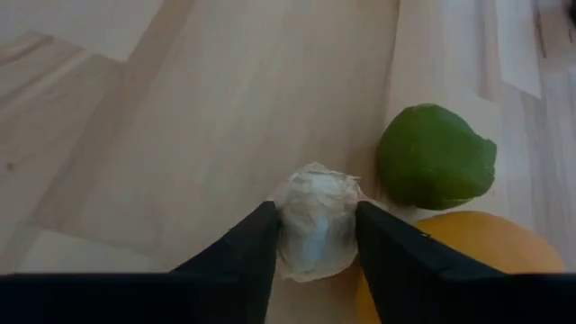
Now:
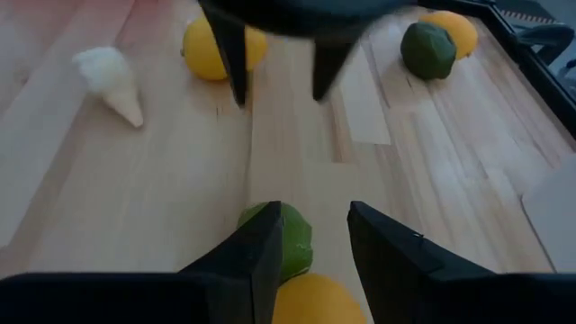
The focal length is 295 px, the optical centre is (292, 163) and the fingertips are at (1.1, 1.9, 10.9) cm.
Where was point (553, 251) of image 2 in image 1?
out of view
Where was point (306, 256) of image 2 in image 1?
[483, 182]
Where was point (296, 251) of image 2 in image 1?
[471, 169]
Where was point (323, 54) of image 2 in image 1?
out of view
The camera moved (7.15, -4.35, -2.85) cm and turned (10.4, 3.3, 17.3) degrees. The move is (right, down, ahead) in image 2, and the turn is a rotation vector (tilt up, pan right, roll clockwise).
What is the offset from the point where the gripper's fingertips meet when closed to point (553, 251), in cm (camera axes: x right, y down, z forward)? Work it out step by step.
Same point in image 1: out of view, so can't triangulate
Depth by eye ~ 23.7 cm
Right of the camera ~ 21.2 cm
Down from the camera ~ 7.2 cm
Offset = (right, down, depth) - fingertips = (21.2, 7.2, 23.7) - (1.1, 1.9, 10.9) = (20.1, 5.3, 12.8) cm
Between the fingers? no
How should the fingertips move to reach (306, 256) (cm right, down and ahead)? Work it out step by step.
Same point in image 1: (483, 182)
Lens distortion: small
With the camera's turn undone = (483, 182) rotated by (-10.4, -3.3, -17.3) degrees = (467, 180)
Parallax in x = 467 - 306 = 161 px
Pixels from centre = 467 - 292 = 175 px
Depth = (focal length * move right - pixels from centre * move ahead) / parallax = (295 * 7.15 - 175 * (-2.85)) / 161 = (2109.25 - (-498.75)) / 161 = 2608 / 161 = 16.2 cm
Right of the camera = (x - centre x) * depth / focal length = (306 - 292) * 16.2 / 295 = 0.8 cm
Down from the camera = (y - centre y) * depth / focal length = (256 - 163) * 16.2 / 295 = 5.1 cm
Offset = (right, down, depth) - fingertips = (0.8, 5.1, 16.2) - (1.1, 1.9, 10.9) = (-0.3, 3.2, 5.3) cm
Between the fingers? no
